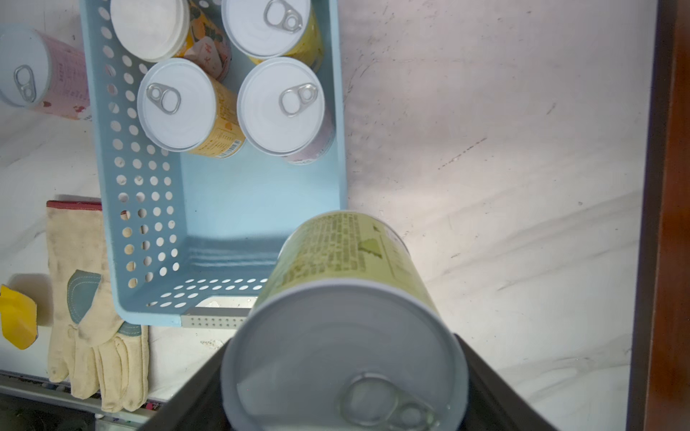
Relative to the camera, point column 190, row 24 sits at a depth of 21 centimeters.
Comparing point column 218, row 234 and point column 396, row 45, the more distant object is point column 218, row 234.
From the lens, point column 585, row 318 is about 24 centimeters away.
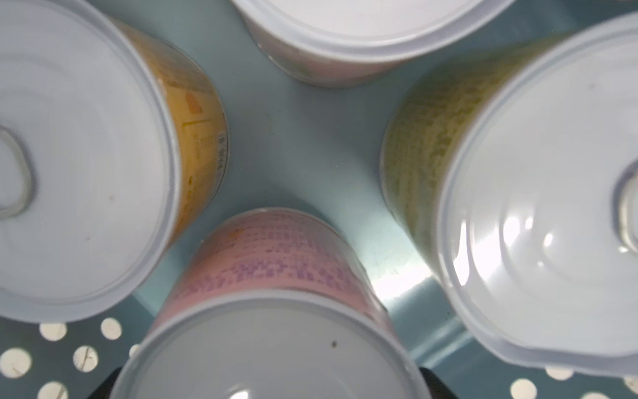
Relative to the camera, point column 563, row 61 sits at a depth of 7 centimeters.
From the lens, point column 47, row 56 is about 7 centimeters away.
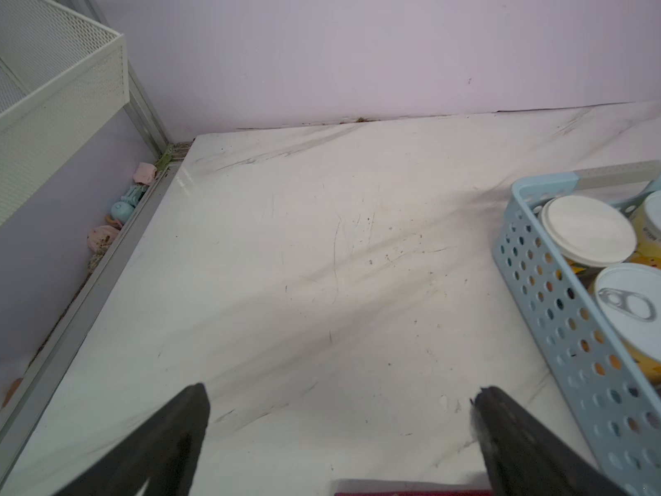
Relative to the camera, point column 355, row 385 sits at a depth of 24 centimeters.
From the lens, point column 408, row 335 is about 25 centimeters away.
